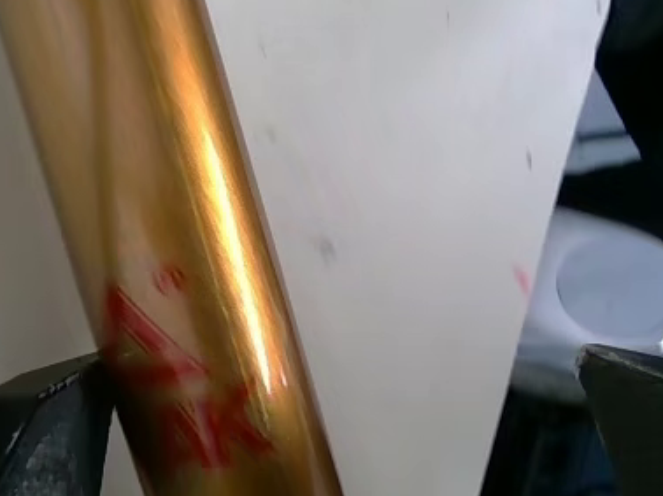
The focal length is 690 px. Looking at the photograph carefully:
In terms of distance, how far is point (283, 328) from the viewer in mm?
92

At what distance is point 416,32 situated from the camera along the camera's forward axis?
6.91 inches

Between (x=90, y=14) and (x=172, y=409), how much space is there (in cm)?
5.0

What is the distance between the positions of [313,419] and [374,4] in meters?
0.110

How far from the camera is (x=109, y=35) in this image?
0.086 metres

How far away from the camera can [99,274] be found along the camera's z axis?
87 millimetres

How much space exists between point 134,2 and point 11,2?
0.052ft

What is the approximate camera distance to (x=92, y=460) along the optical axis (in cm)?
8.6

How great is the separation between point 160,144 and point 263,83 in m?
0.059

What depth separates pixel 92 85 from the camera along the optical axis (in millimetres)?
86

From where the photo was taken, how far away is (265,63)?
143mm

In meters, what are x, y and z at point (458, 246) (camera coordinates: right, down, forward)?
(0.031, 0.000, 0.174)

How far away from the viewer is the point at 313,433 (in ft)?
0.300

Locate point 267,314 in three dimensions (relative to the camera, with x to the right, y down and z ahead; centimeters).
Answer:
(-0.8, 0.9, 9.0)

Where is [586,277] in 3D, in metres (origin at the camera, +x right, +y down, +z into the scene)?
(0.130, 0.016, 0.362)

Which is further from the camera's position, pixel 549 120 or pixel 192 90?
pixel 549 120

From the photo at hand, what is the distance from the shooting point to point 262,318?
0.294 feet

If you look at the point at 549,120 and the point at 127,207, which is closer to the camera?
the point at 127,207

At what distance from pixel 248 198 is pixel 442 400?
89 mm

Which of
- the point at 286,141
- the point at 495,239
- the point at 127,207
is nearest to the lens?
the point at 127,207

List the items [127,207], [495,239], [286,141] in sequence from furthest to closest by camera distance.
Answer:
1. [495,239]
2. [286,141]
3. [127,207]

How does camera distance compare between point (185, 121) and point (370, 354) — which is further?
point (370, 354)

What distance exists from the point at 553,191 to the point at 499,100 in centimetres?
3.2
